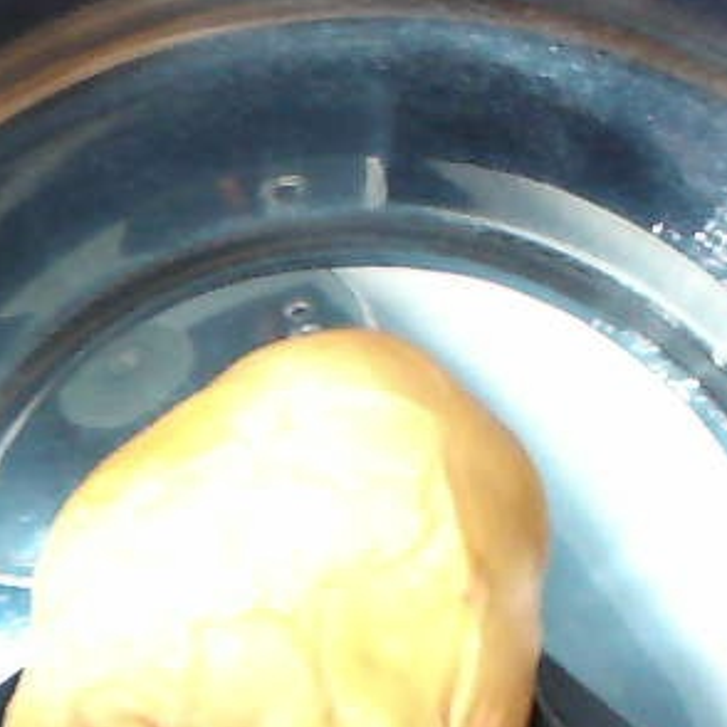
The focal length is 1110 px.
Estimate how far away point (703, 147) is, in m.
0.140
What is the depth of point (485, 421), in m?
0.105
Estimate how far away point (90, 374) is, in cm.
16.8
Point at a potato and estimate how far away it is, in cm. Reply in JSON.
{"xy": [265, 720], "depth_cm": 8.6}
